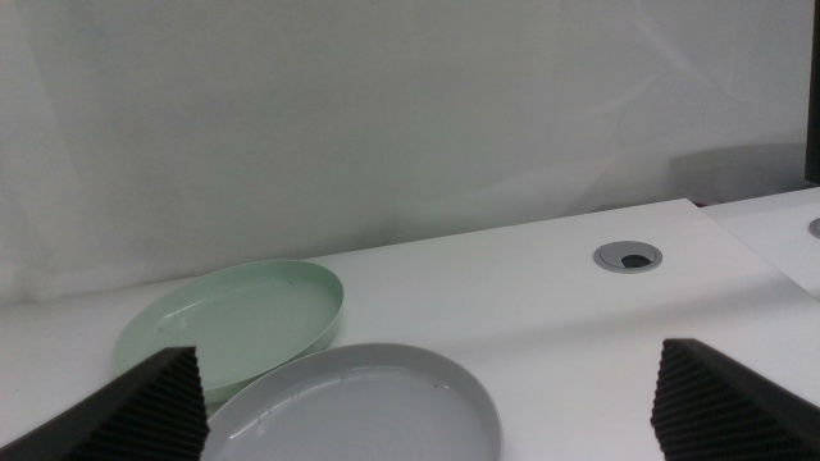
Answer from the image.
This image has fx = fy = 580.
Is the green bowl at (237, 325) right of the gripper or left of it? left
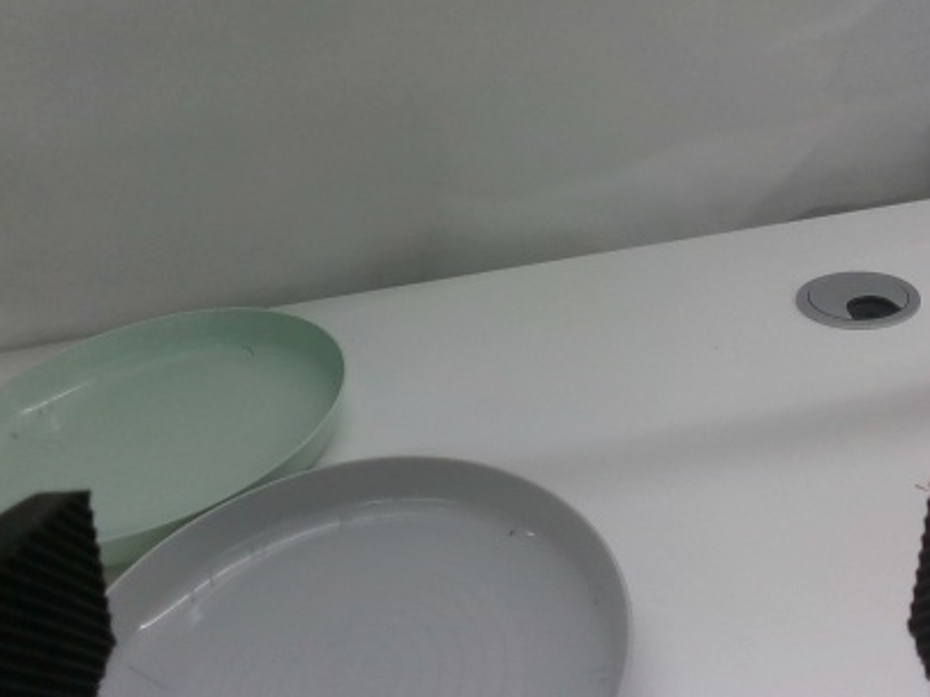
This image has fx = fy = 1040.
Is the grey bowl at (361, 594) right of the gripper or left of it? left
